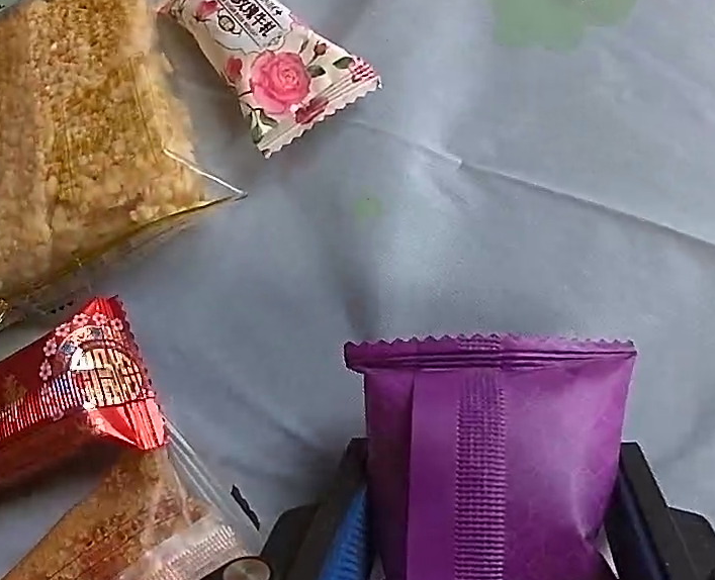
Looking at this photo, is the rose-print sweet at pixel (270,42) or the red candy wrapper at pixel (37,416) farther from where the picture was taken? the rose-print sweet
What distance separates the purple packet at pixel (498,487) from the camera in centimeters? 9.3 centimeters
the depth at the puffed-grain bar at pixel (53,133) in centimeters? 13.9 centimeters
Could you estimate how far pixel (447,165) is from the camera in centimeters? 14.2 centimeters
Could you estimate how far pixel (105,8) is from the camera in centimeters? 15.5 centimeters
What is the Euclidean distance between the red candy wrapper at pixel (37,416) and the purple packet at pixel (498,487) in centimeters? 9.3 centimeters
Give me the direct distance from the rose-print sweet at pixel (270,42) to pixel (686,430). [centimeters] 13.3 centimeters
